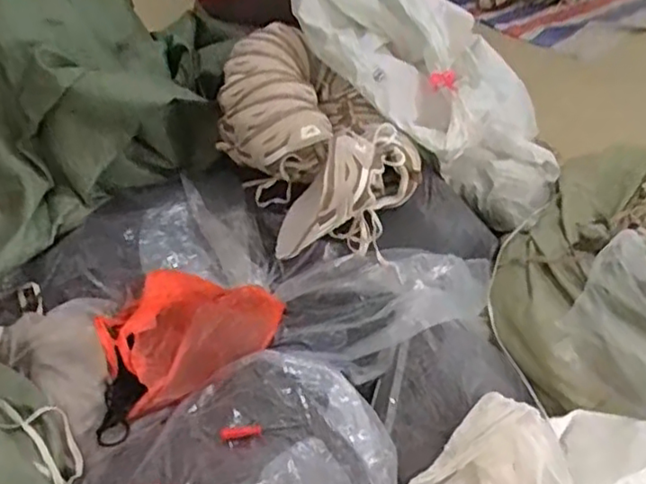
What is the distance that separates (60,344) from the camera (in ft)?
2.815

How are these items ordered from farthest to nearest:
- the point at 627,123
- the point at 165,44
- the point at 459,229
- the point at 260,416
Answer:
1. the point at 627,123
2. the point at 165,44
3. the point at 459,229
4. the point at 260,416

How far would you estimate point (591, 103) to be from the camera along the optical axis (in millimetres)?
2123

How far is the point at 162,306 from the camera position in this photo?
36.93 inches

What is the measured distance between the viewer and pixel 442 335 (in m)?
0.932

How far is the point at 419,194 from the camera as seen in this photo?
1.201 m

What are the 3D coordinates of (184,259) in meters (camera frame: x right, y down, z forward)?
(-0.226, 0.029, 1.041)

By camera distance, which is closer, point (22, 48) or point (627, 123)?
point (22, 48)

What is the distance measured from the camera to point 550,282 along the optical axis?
1.049 m

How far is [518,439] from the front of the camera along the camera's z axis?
0.787 meters

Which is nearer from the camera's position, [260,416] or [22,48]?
[260,416]

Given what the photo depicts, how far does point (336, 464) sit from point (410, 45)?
91.3 cm

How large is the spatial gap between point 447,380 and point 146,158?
0.714m

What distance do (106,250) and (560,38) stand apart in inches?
77.17

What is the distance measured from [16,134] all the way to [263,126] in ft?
1.876

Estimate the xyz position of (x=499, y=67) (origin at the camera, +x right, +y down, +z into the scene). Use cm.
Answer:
(40.2, -39.6, 144.6)

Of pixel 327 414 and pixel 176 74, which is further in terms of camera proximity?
pixel 176 74

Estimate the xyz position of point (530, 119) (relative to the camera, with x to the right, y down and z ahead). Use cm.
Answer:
(46.7, -27.7, 143.4)

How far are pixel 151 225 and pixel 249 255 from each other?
6.87 inches

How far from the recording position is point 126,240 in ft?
3.386

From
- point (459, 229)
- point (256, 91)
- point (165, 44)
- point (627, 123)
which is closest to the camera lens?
point (256, 91)

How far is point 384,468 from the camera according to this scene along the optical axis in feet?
2.636

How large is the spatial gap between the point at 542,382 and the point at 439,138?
1.397 ft
